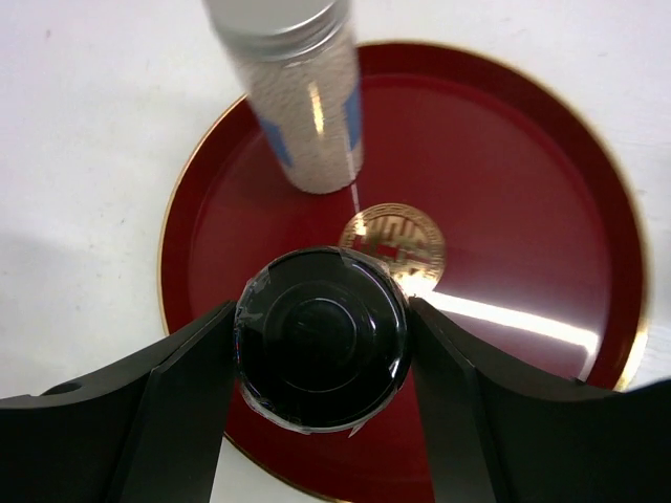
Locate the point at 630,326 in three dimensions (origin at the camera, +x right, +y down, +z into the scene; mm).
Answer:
(170, 41, 237)

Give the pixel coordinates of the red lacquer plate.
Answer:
(524, 188)

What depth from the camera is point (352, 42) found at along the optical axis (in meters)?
0.184

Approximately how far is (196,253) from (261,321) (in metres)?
0.178

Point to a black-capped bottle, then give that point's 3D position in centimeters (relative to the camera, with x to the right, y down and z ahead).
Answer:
(322, 331), at (-0.5, 2.3, 12.6)

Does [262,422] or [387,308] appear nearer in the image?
[387,308]

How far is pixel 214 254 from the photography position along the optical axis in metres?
0.287

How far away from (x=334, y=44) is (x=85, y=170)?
0.813ft

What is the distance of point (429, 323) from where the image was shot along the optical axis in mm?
114

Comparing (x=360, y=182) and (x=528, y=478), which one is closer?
(x=528, y=478)

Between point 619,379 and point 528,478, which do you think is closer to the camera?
point 528,478

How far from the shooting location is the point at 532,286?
0.265m

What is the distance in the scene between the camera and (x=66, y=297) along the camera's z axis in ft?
0.958

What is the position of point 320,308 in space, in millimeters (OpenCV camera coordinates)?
(-5, 16, 127)

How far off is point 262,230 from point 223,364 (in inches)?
6.80

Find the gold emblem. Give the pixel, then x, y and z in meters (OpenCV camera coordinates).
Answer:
(394,239), at (0.039, -0.011, 0.280)

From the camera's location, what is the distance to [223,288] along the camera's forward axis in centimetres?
28.0

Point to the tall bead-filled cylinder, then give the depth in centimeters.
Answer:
(299, 94), 18.2 centimeters

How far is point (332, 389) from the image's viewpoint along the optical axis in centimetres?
12.5

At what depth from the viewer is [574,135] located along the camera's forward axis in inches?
10.75

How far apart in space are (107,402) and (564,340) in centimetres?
26.1
